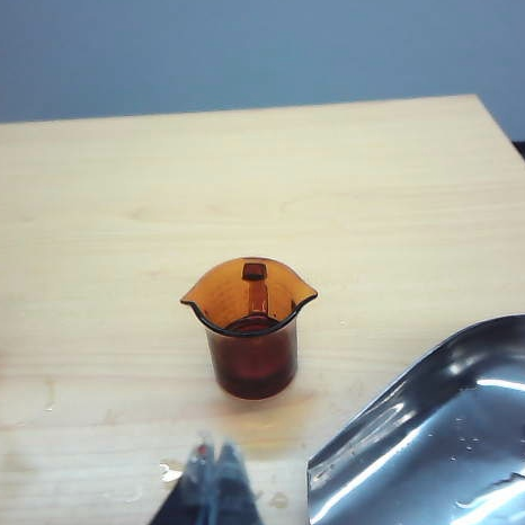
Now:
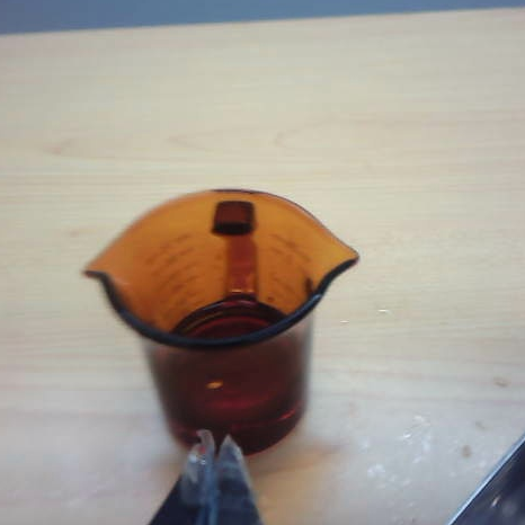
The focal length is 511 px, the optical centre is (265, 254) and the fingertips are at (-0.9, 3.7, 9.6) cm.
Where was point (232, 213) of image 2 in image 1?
[253, 269]
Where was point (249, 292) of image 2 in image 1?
[263, 311]
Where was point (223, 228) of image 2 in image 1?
[248, 277]
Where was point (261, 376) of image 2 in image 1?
[269, 353]
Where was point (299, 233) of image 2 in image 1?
[288, 280]
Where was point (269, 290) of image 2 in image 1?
[273, 310]
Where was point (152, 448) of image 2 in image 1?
[212, 395]
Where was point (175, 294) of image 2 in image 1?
[223, 312]
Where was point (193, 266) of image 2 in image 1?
[232, 297]
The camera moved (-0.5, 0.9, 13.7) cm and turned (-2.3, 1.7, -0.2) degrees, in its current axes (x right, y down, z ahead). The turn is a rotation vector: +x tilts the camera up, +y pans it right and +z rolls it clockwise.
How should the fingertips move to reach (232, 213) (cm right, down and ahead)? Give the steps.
Match in image 1: (253, 269)
Lens distortion: small
Corrected for the turn = (253, 269) rotated by (2.3, -1.7, 0.2) degrees = (238, 248)
Shift in y = 248 − 213 = 35 px
Pixels from centre = 248 − 254 = -6 px
Depth = (focal length × move down − pixels from centre × move ahead) ÷ shift = (511 × 0.9 − (-6) × 13.7) ÷ 35 = (459.9 − (-82.2)) ÷ 35 = 542.1 ÷ 35 = 15.5 cm
Right of the camera = (x − centre x) × depth ÷ focal length = (232 − 265) × 15.5 ÷ 511 = -1.0 cm
Down from the camera = (y − centre y) × depth ÷ focal length = (213 − 254) × 15.5 ÷ 511 = -1.2 cm
From the fingertips = (right, down, depth) − fingertips = (-1.0, -1.2, 15.5) − (-0.9, 3.7, 9.6) = (-0.1, -4.9, 5.9) cm
Between the fingers? no
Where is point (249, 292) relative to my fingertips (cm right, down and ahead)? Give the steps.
Match in image 1: (263, 311)
Lens distortion: small
Corrected for the turn = (263, 311) rotated by (2.3, -1.7, 0.2) degrees = (248, 290)
Shift in y = 290 − 292 = -2 px, too small to triangulate
Estimated depth ≈ 17.4 cm
Right of the camera = (x − centre x) × depth ÷ focal length = (249 − 265) × 17.4 ÷ 511 = -0.5 cm
Down from the camera = (y − centre y) × depth ÷ focal length = (292 − 254) × 17.4 ÷ 511 = 1.3 cm
From the fingertips = (right, down, depth) − fingertips = (-0.5, 1.3, 17.4) − (-0.9, 3.7, 9.6) = (0.4, -2.4, 7.8) cm
Between the fingers? no
